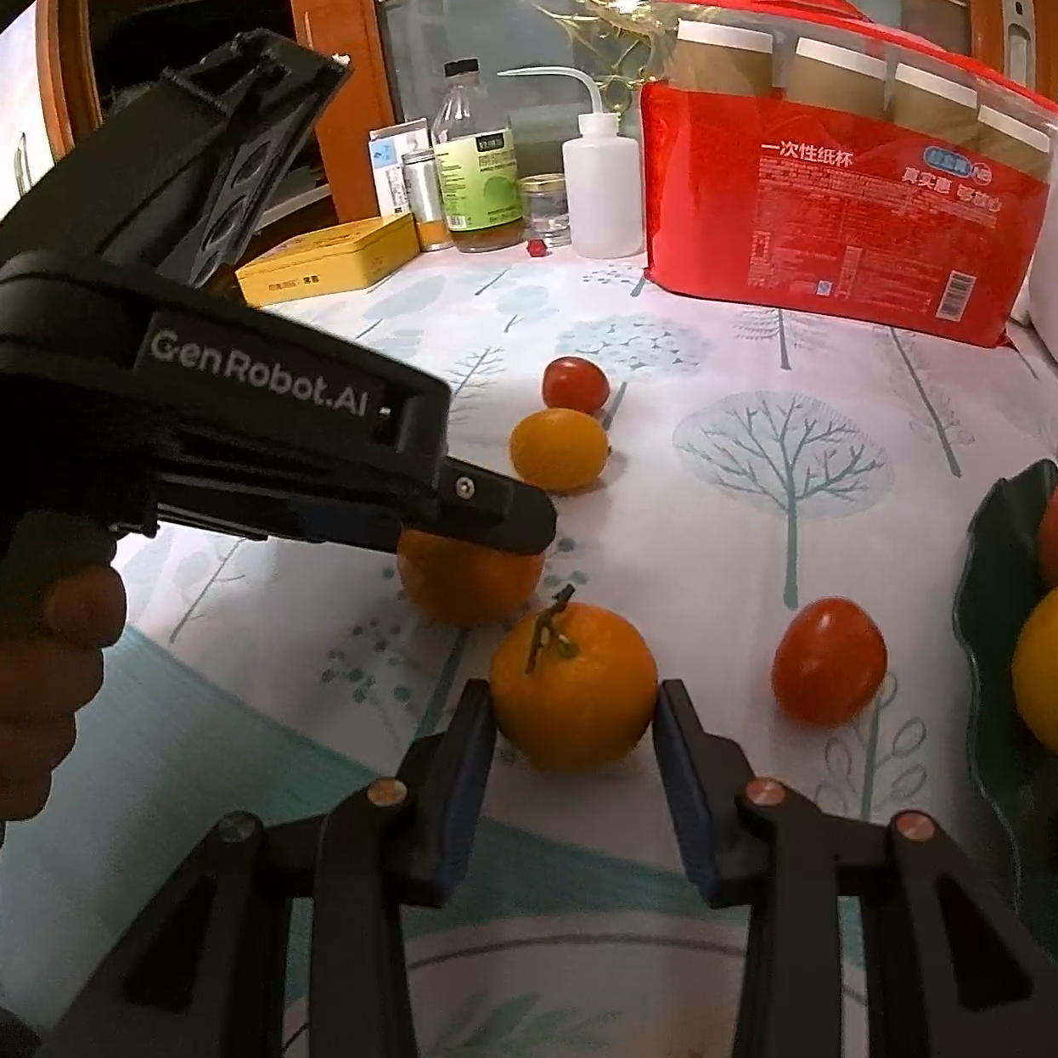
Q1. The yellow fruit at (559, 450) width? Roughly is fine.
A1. 36 mm

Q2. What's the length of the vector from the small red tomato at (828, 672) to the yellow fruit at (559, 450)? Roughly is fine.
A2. 115 mm

